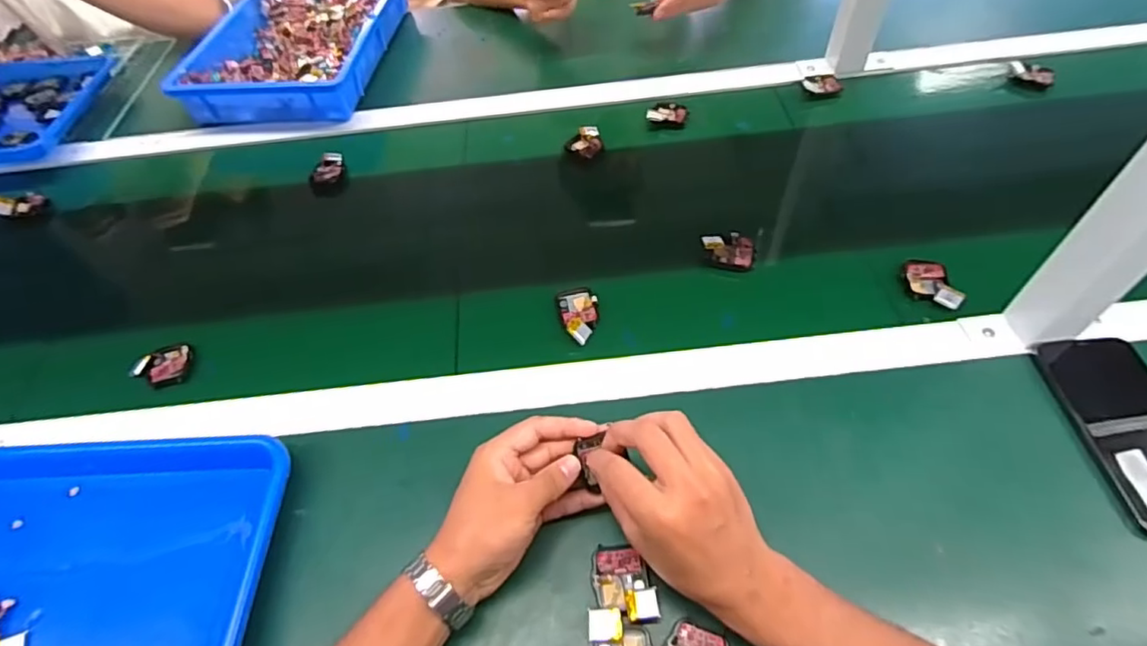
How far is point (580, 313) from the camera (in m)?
0.56
